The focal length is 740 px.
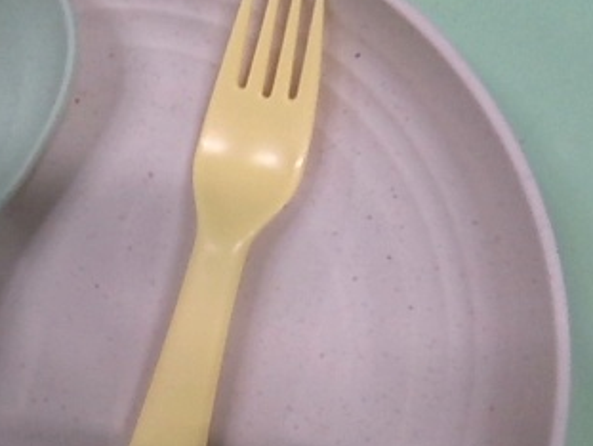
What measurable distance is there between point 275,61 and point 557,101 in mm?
67

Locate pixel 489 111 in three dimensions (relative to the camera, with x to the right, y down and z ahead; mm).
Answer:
(38, -22, 153)

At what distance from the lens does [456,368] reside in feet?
0.56

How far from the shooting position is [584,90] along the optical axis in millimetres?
182

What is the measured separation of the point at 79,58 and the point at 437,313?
100 millimetres

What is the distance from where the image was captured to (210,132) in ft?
0.55

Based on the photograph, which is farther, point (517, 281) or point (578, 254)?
point (578, 254)

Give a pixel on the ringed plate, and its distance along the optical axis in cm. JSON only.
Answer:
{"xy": [399, 340], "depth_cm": 17.5}

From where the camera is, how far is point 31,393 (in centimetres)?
17.2

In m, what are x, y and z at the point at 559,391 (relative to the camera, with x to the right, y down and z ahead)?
(0.052, 0.033, 0.151)

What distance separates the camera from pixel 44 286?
17.3 centimetres

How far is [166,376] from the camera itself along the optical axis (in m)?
0.17

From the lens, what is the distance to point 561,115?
0.595 feet

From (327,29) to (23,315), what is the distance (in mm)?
98

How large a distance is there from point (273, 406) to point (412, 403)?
0.106 feet

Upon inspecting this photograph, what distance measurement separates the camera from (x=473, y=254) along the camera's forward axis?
0.553ft

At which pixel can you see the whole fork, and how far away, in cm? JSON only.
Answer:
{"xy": [204, 302], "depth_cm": 16.7}
